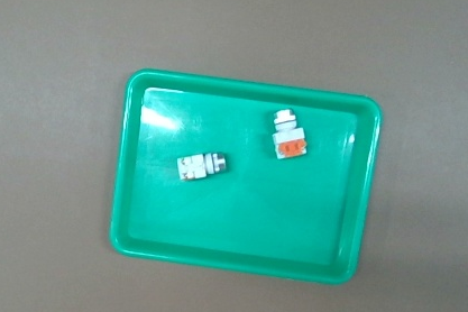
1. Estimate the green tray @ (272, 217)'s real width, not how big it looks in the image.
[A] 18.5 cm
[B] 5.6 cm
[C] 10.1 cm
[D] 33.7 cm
[D] 33.7 cm
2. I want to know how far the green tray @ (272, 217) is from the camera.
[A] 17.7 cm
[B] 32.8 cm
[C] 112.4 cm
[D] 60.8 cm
[D] 60.8 cm
